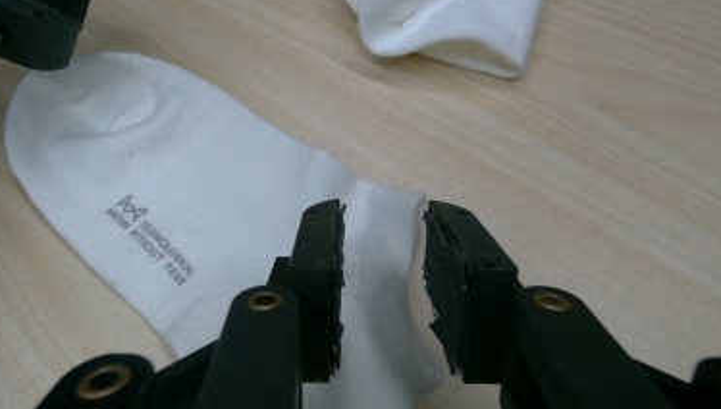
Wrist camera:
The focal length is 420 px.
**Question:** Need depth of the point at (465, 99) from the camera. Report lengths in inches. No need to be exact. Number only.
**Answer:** 7

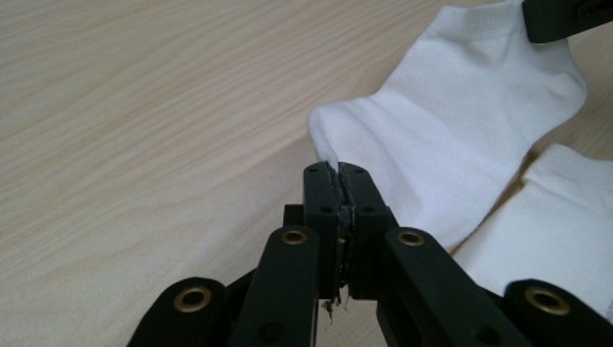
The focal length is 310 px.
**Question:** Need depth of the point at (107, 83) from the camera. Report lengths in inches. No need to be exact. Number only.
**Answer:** 8

